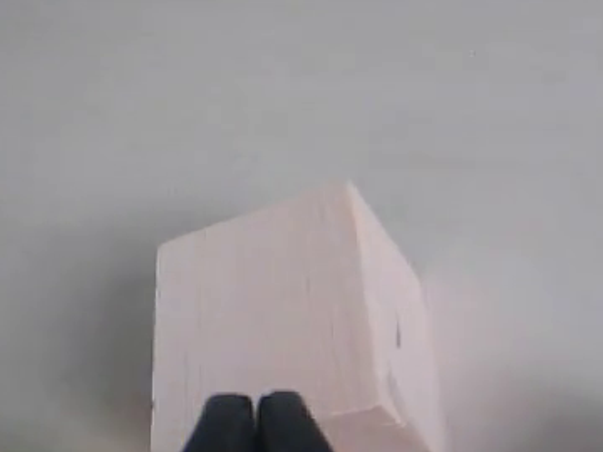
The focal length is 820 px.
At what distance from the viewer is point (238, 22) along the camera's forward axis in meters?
0.480

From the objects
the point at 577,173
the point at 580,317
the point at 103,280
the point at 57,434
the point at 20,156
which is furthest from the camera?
the point at 20,156

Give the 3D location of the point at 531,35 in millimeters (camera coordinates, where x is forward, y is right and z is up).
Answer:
(382, 103, 86)

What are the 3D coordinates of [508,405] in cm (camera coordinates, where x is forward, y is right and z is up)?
(30.8, 7.5, -6.6)

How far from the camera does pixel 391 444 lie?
0.269 metres

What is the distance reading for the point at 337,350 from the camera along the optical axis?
0.841 ft

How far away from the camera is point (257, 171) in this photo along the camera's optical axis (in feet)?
1.369

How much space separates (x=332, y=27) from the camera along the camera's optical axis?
1.453 ft

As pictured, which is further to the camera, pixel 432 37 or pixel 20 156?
pixel 20 156

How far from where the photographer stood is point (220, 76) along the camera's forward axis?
0.466 m

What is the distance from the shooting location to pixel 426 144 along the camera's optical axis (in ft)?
1.243

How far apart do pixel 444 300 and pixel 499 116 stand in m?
0.089

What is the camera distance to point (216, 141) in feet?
1.445

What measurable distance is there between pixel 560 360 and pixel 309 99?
18.6 cm

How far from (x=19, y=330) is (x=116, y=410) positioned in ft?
0.298

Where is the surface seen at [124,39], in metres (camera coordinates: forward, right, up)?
(0.524, -0.113, 0.120)

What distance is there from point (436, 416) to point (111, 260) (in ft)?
0.668

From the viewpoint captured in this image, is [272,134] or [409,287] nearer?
[409,287]

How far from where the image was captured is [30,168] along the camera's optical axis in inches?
19.80

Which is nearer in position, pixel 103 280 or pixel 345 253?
pixel 345 253

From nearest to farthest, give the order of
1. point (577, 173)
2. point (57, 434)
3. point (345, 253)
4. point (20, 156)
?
point (345, 253), point (577, 173), point (57, 434), point (20, 156)

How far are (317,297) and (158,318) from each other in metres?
0.063

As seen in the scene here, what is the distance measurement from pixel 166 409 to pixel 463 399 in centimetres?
11.4
